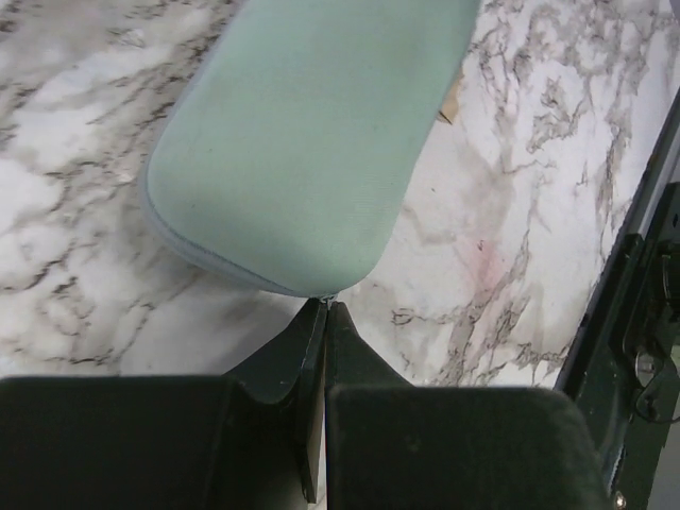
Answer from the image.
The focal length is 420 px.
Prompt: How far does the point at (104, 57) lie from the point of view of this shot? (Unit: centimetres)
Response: 13.3

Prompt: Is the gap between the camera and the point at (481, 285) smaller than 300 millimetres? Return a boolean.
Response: true

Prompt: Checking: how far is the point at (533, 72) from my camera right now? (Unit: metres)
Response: 0.273

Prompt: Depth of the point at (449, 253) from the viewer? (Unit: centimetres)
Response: 21.6

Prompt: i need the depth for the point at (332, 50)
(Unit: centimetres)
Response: 11.9

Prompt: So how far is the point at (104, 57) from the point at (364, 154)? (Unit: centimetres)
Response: 9.2

